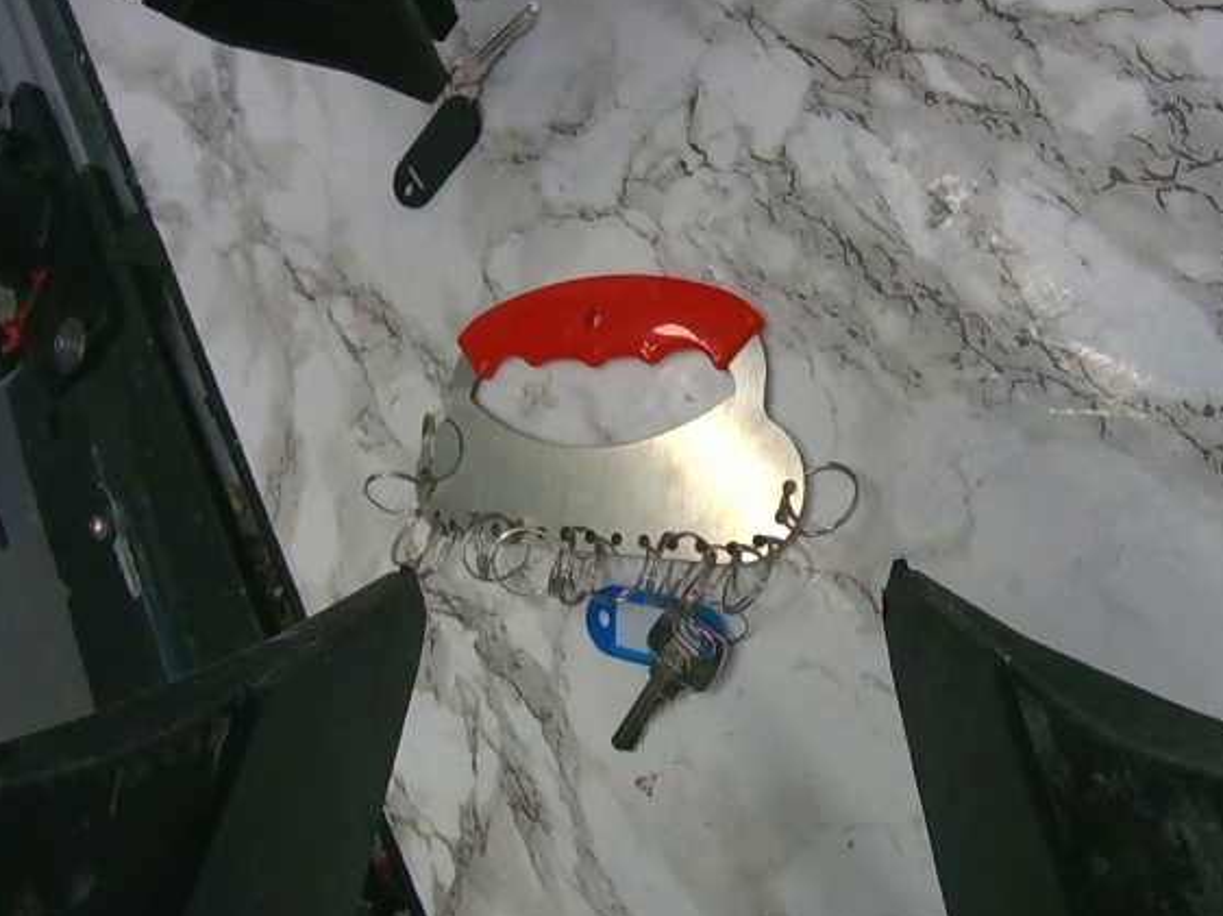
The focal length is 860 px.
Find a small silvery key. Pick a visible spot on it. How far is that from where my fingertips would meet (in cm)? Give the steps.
Where the fingertips would meet: pixel (651, 592), depth: about 14.9 cm
Small silvery key: pixel (451, 131), depth: about 31.7 cm
Forward = object depth - fingertip depth = 31.7 - 14.9 = 16.8 cm
Right of the fingertips: about -8.2 cm
Down from the fingertips: about -14.9 cm
Straight-line distance = sqrt(forward^2 + right^2 + down^2) = sqrt(16.8^2 + (-8.2)^2 + (-14.9)^2) = 23.9 cm
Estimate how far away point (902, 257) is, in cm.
23.1
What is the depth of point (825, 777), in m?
0.230
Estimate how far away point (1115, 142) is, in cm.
20.7
